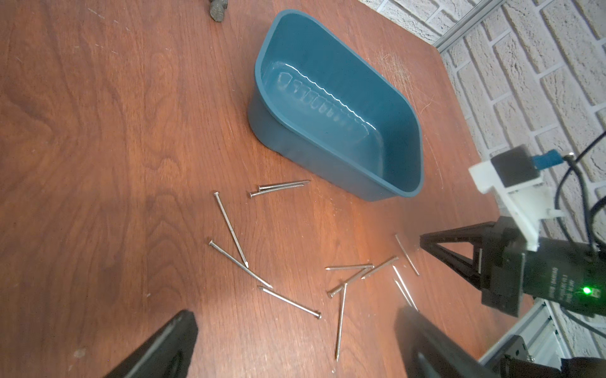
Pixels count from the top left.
The nail at column 215, row 193 sits 5.9 inches from the gripper's fingertips.
